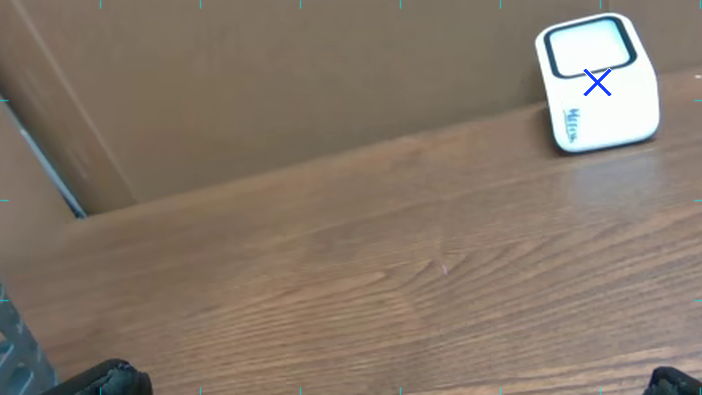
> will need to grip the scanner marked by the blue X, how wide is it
about 9.1cm
